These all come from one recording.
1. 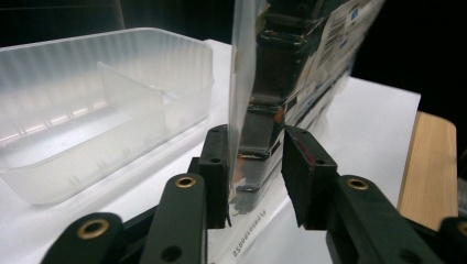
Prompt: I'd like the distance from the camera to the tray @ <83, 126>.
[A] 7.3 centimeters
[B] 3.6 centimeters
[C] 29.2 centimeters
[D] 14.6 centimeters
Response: [C]

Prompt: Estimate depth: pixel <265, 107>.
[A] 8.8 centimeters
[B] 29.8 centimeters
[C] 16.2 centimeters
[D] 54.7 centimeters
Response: [A]

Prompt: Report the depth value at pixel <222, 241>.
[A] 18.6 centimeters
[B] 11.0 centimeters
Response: [A]

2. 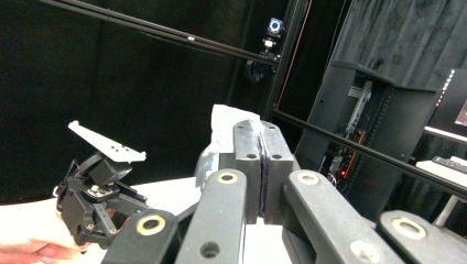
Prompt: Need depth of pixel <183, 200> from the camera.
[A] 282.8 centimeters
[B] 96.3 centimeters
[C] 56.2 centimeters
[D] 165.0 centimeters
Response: [C]

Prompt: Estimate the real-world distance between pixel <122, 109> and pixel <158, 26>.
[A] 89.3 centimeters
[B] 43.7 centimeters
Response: [B]

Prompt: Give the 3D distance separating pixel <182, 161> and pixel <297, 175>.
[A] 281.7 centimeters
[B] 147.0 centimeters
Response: [B]

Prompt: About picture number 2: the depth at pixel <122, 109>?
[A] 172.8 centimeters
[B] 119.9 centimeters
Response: [B]

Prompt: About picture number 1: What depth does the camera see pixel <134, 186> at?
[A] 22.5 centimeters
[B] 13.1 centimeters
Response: [A]

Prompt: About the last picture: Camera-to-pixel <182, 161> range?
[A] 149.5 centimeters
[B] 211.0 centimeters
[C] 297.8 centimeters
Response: [A]

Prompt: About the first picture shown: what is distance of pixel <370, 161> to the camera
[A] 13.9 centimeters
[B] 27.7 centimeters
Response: [B]

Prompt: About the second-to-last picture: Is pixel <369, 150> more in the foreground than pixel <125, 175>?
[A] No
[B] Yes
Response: [A]

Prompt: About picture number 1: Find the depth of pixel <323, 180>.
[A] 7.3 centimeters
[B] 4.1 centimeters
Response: [A]

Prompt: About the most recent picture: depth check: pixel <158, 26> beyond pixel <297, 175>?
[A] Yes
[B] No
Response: [A]

